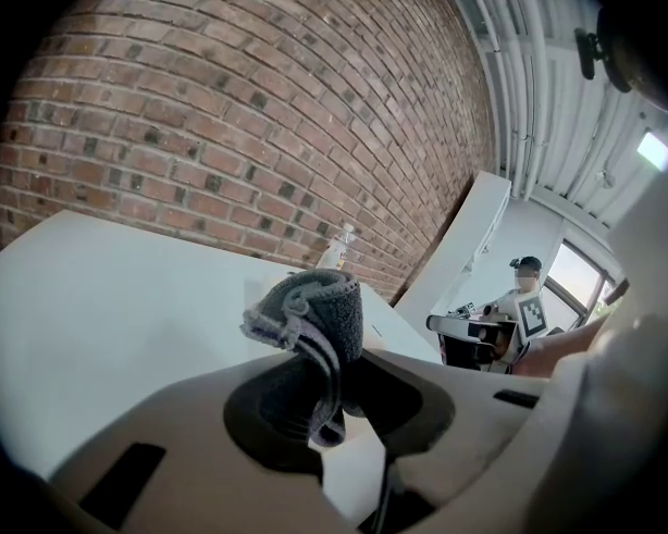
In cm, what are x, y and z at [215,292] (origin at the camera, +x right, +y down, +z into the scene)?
(-24.2, 5.1, 29.4)

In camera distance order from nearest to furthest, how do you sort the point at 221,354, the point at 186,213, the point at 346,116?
the point at 221,354 → the point at 186,213 → the point at 346,116

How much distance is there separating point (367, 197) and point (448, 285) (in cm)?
88.8

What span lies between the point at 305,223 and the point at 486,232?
4.010 ft

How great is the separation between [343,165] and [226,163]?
351 mm

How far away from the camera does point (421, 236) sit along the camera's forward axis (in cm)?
104.8

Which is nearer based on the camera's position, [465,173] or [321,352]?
[321,352]

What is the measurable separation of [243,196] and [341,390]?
1.582ft

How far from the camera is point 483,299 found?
1.41 metres

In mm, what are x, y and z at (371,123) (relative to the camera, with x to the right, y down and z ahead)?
(127, -495, 452)

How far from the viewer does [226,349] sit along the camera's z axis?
21.0 centimetres

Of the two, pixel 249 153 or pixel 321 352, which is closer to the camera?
pixel 321 352

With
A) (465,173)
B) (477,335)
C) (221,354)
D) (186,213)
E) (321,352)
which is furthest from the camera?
(465,173)

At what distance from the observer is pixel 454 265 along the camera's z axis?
3.335ft

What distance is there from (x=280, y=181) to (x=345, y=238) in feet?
0.92

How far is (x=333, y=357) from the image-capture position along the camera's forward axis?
75 mm

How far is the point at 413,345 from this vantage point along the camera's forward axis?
52.7 centimetres

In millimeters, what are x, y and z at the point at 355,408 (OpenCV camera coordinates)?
(14, 93, 87)

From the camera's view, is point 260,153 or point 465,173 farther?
point 465,173

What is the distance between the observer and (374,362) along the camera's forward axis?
0.07 m

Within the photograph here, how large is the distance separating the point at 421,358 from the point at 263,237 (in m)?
0.65

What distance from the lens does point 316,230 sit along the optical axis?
0.58 m

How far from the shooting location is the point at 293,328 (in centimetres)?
6.8
